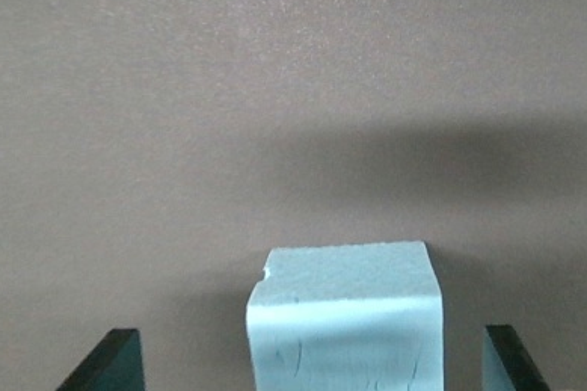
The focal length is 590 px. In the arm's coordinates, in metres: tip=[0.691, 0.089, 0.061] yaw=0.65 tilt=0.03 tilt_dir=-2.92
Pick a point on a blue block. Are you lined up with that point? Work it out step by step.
Blue block: at (347, 381)
Spot straight below the gripper: (315, 365)
Error right in the picture ≈ 0.009 m
Error up in the picture ≈ -0.004 m
Picture right, in the arm's axes = (cos(yaw), sin(yaw)) = (cos(0.65), sin(0.65)) = (0.796, 0.605)
Picture up, in the arm's axes = (-sin(yaw), cos(yaw)) = (-0.605, 0.796)
Move = error right × picture right + error up × picture up = 0.009 × (0.796, 0.605) + (-0.004) × (-0.605, 0.796) = (0.010, 0.002) m
Target = tip + move = (0.691, 0.089) + (0.010, 0.002) = (0.701, 0.091) m
Length of the move = √(0.010² + 0.002²) = 0.010 m
Lined up (within 0.02 m)? 0.010 < 0.02, so yes
